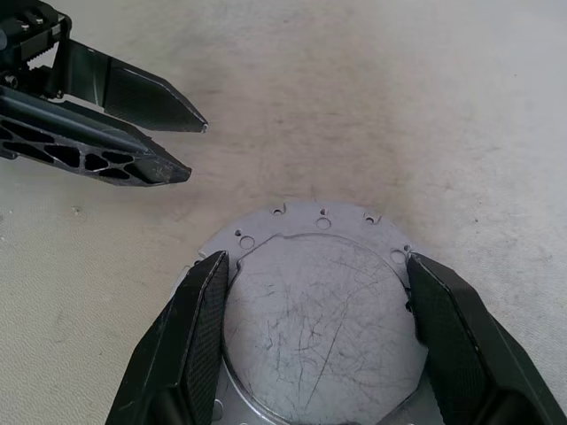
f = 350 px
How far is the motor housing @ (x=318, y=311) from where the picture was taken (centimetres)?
9 cm
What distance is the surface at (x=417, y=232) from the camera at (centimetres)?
13 cm
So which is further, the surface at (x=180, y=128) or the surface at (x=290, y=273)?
the surface at (x=180, y=128)
